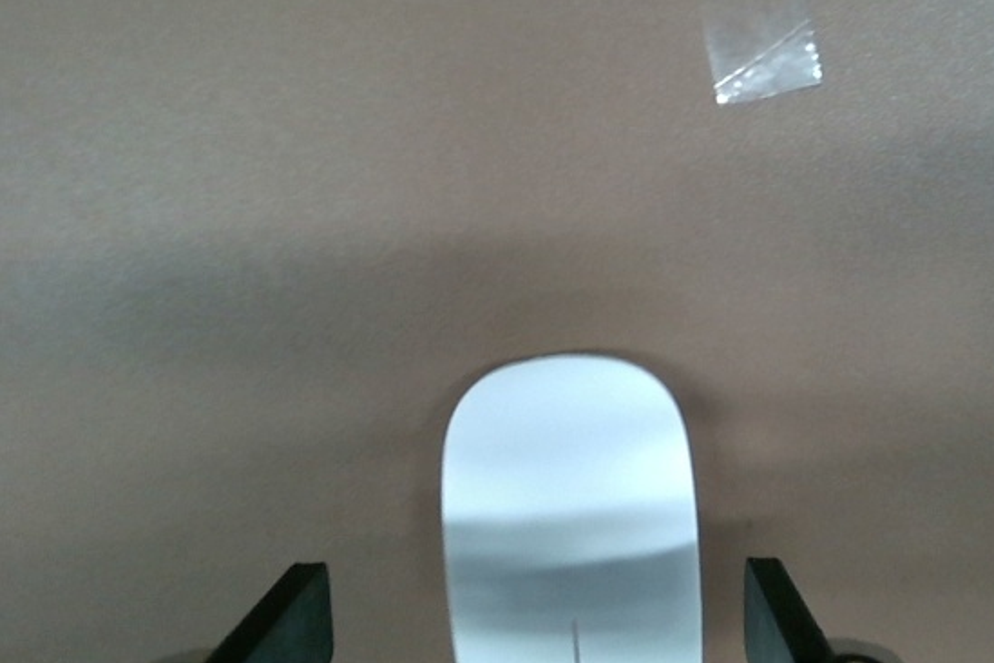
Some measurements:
Where is the small white oval mouse at <569, 491> left-right relative to the gripper fingers, and how far (cm)?
right by 0.7 centimetres
Seen from my wrist camera, is the small white oval mouse at <569, 491> above or below my line, and how far (cm)?
up by 2.0 centimetres
what is distance of the small white oval mouse at <569, 491> to the camera
A: 16.4 centimetres
B: 7.5 centimetres
C: 35.9 centimetres
D: 78.6 centimetres
A
